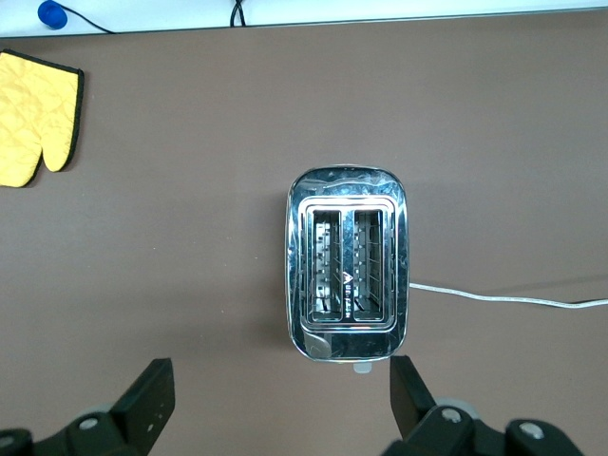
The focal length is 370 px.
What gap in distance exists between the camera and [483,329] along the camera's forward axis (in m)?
0.641

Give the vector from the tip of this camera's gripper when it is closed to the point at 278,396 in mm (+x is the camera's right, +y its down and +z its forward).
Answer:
(-37, 233, 477)

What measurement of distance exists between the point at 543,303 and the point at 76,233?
0.834 m

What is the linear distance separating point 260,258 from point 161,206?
0.197m

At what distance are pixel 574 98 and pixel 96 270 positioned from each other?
35.39 inches

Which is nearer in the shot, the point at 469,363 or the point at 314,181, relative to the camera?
the point at 314,181

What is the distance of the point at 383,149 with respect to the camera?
2.117 feet

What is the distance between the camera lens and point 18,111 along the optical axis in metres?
0.644

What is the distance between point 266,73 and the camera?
25.55 inches

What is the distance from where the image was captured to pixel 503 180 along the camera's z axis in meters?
0.644

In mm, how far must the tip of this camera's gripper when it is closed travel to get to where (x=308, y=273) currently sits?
300

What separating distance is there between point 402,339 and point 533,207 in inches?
14.77

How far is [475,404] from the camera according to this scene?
639 mm

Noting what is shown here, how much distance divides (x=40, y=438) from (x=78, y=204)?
41.7cm

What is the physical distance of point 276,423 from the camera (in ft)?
2.102

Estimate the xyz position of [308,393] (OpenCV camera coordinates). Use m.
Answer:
(0.004, 0.288, 0.641)

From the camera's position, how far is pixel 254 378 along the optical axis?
0.641 m

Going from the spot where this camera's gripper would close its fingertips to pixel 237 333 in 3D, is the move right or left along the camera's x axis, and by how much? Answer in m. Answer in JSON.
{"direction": "left", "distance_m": 0.108}

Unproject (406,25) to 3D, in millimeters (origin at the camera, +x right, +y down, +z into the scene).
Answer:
(178, -364, 650)

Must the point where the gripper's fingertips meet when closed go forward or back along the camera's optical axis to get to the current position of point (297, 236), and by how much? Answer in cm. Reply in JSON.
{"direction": "forward", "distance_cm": 29.9}

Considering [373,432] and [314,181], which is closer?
[314,181]

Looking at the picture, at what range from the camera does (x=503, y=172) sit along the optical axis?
644 mm

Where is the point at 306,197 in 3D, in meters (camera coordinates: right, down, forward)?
(0.000, -0.041, 0.462)

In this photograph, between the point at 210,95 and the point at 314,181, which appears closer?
the point at 314,181

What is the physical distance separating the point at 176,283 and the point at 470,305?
20.38 inches
